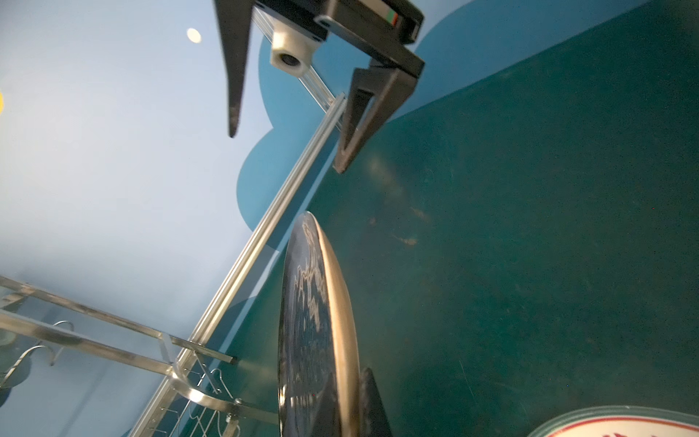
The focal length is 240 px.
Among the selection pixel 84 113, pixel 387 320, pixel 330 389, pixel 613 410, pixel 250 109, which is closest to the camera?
pixel 330 389

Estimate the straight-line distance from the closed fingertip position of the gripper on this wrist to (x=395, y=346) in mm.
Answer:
205

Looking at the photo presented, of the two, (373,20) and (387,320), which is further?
(387,320)

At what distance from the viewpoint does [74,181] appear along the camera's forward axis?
1.353 feet

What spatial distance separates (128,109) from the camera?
0.454 metres

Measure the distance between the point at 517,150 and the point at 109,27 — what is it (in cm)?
69.8

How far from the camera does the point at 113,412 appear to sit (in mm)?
445

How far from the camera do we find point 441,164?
1.298 feet

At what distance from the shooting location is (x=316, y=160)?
0.681 m

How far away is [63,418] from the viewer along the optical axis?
405 mm

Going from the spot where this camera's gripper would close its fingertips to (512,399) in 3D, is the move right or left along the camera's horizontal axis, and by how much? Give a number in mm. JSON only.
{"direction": "right", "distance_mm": 136}

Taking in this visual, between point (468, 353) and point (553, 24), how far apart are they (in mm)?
483

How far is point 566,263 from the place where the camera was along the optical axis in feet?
0.714

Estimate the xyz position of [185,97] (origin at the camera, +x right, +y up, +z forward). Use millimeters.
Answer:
(-333, 282, 512)

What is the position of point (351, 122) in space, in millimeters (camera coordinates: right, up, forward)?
(5, 83, 185)

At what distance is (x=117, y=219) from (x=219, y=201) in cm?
17.7

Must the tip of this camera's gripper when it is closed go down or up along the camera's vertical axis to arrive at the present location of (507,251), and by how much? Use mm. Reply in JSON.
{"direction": "up", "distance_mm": 41}

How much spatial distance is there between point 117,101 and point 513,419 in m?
0.704

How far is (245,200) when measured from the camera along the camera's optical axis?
0.592m

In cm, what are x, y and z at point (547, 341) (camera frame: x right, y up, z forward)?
(16.6, -7.6, 19.9)

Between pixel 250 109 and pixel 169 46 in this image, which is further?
pixel 250 109

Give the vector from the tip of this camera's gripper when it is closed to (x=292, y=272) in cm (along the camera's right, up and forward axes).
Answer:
(-3.6, 3.0, 7.8)

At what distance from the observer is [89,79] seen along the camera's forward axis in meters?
0.421

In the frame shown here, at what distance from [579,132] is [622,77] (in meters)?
0.076

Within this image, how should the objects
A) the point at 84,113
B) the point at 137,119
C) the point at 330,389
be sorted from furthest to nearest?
the point at 137,119 > the point at 84,113 > the point at 330,389

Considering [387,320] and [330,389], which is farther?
[387,320]

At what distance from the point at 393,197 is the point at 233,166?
0.387m
